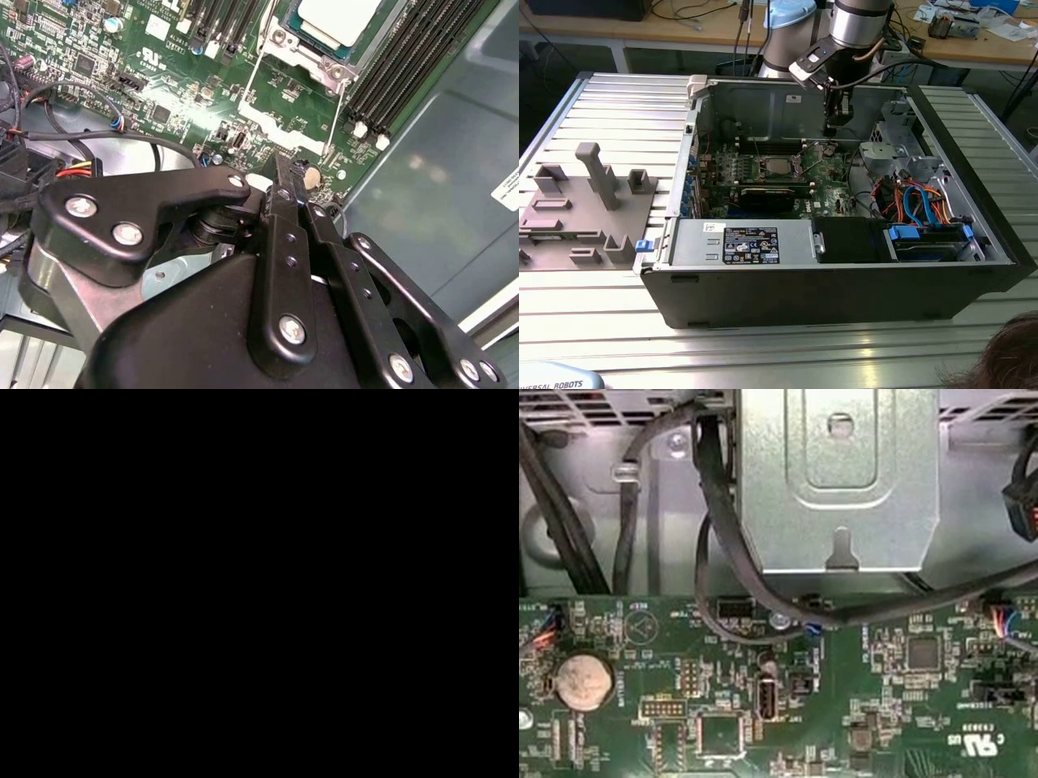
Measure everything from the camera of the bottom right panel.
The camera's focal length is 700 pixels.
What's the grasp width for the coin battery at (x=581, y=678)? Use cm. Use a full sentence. The coin battery at (x=581, y=678) measures 2.1 cm across.
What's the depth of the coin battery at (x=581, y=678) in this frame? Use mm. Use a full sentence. The estimated depth of the coin battery at (x=581, y=678) from the camera is 247 mm.
